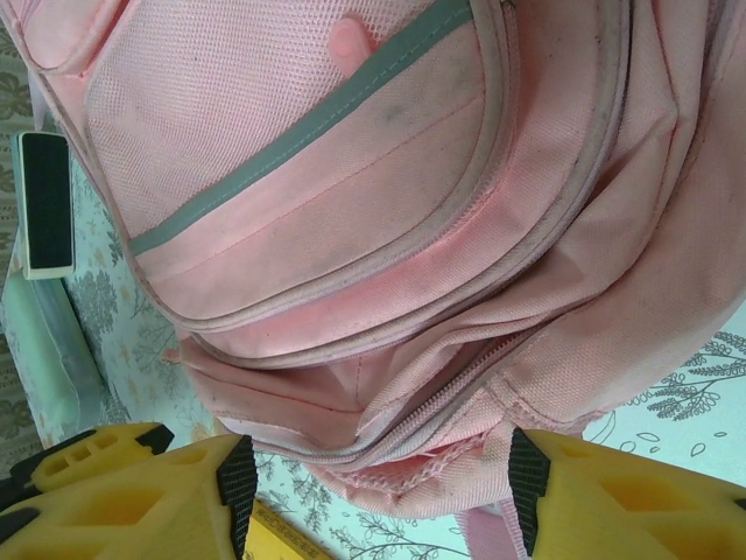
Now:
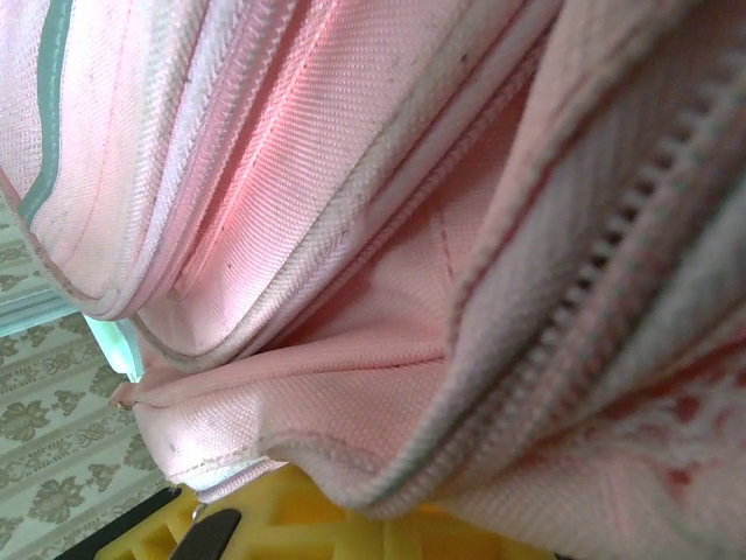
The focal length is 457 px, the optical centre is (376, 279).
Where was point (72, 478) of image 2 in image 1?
out of view
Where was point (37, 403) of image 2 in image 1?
out of view
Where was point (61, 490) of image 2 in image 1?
out of view
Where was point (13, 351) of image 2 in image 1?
out of view
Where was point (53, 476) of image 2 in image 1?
out of view
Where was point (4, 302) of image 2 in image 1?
out of view
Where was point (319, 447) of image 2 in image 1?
moved
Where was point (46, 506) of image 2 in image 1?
out of view
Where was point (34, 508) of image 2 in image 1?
out of view
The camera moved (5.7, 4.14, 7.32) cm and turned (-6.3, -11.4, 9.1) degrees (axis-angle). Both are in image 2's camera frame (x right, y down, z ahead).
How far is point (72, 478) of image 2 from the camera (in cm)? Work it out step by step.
In image 1: out of view, so can't triangulate
Depth: about 71.8 cm
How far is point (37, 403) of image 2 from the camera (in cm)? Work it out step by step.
In image 1: out of view, so can't triangulate
Depth: about 75.1 cm
